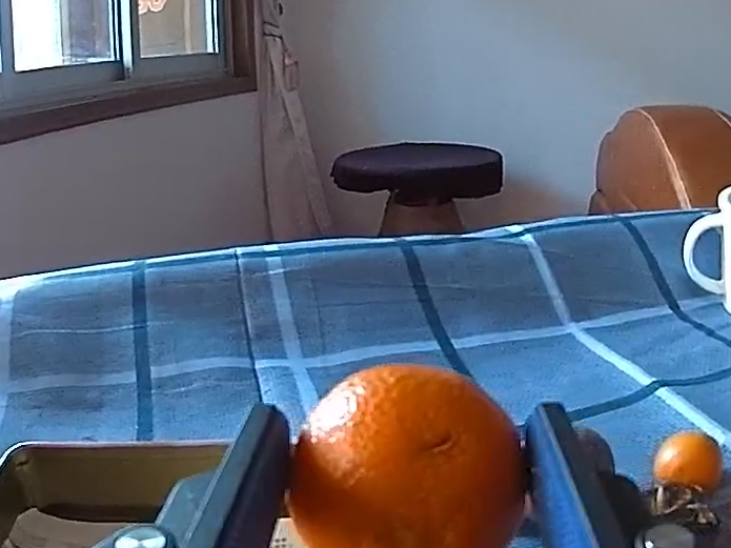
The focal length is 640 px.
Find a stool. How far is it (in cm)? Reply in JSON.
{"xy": [421, 179], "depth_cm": 212.5}
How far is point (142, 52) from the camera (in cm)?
189.1
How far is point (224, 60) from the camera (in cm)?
225.6
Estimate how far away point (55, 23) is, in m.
1.464
